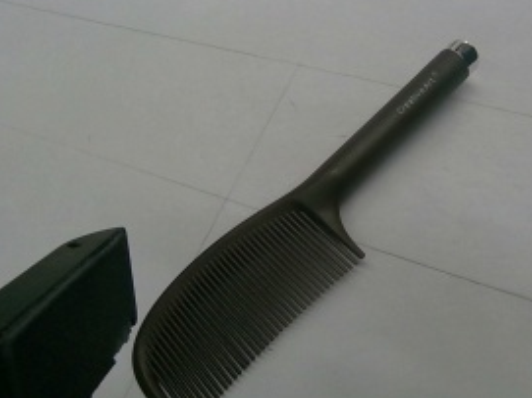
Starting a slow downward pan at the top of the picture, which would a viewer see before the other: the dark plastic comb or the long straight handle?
the long straight handle
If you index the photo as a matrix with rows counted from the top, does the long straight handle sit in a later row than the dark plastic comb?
no
